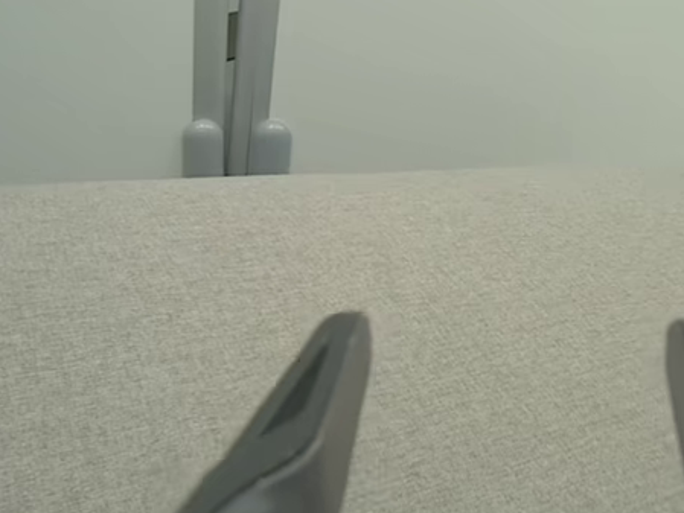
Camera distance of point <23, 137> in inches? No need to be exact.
30
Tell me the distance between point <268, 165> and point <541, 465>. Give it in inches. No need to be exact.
25
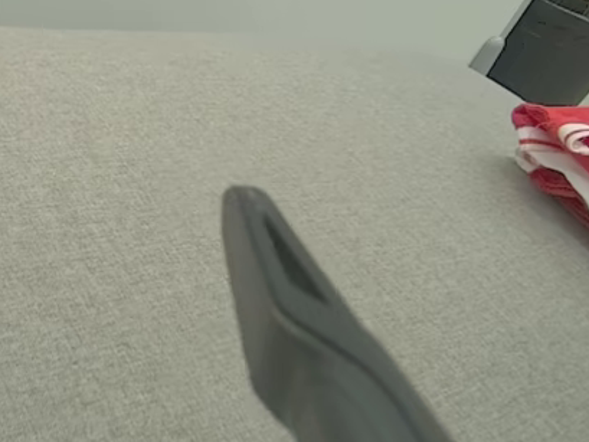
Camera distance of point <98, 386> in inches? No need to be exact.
9
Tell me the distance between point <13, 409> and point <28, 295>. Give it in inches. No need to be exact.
2
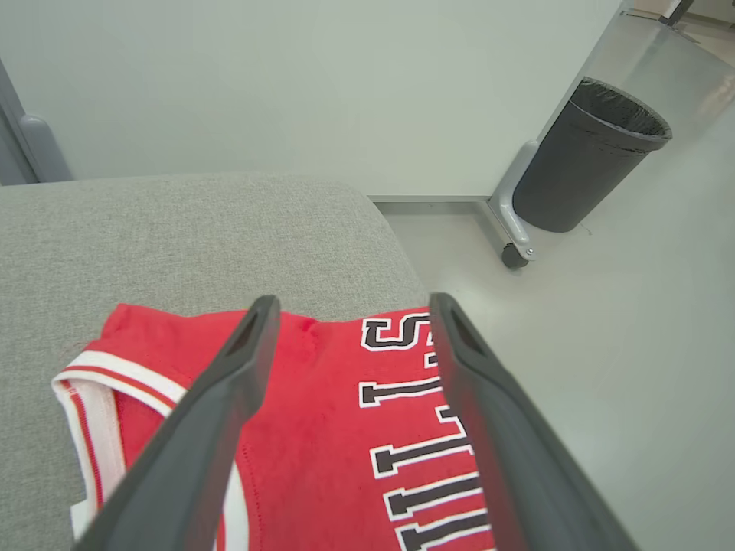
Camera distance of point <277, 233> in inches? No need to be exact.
14
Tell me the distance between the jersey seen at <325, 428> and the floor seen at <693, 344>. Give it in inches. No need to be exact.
45
